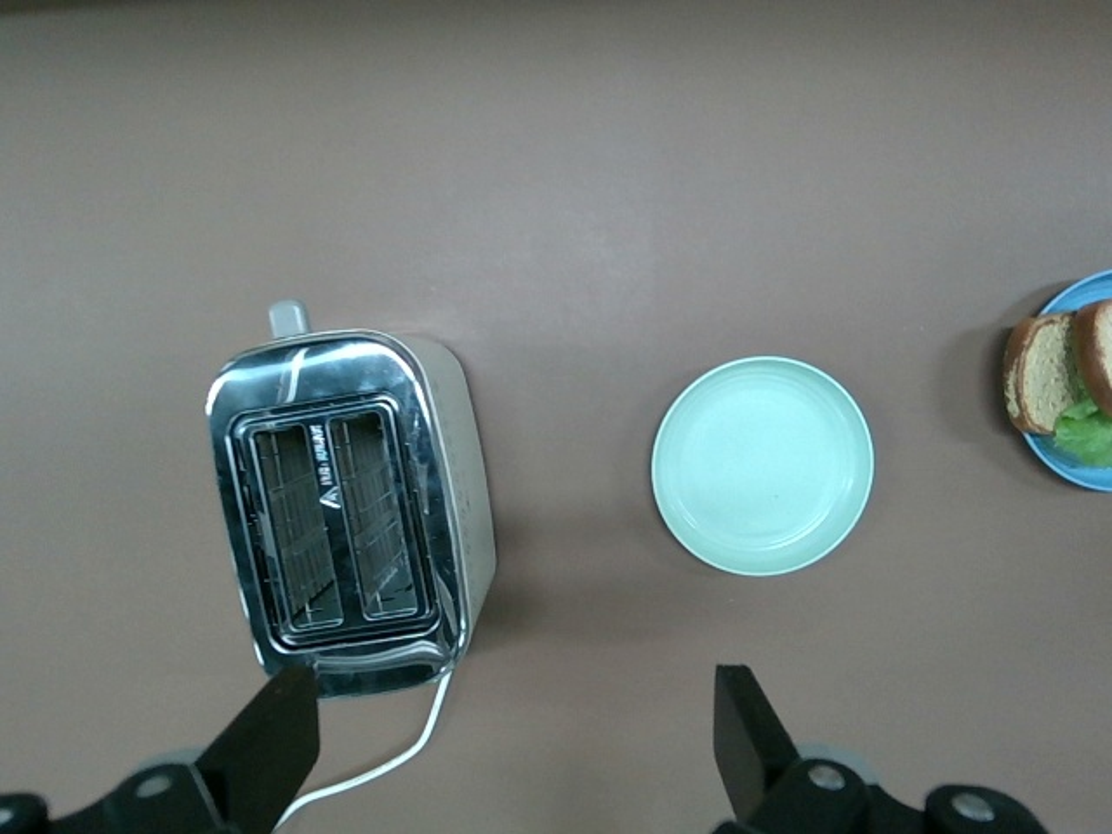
<question>A point further along the ray from the lettuce past the toaster lies on which side of the toaster, left or right?</question>
<answer>Left.</answer>
<question>With left and right reversed by mistake, which of the toaster or the lettuce would be picked as 'the one on the left'?</question>
<answer>The lettuce.</answer>
